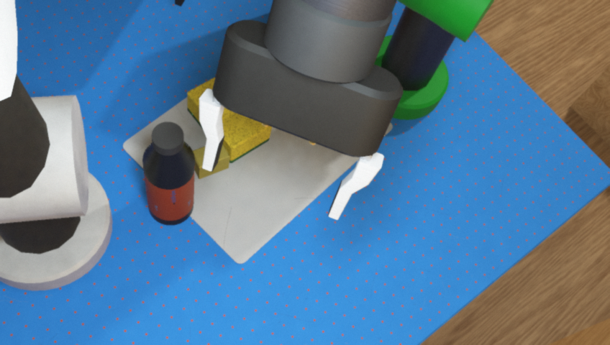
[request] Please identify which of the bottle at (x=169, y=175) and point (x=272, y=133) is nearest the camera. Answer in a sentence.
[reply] The closer one is the bottle at (x=169, y=175).
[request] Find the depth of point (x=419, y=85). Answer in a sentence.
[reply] I'd estimate 83.9 centimetres.
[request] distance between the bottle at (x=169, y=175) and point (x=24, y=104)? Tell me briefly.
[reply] Just about 21.3 centimetres.
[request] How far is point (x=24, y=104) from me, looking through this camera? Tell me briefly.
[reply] About 44.4 centimetres.
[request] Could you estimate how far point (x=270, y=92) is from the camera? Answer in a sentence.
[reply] It's about 42.1 centimetres away.
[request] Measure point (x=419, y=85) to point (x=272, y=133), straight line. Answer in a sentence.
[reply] I get 20.0 centimetres.
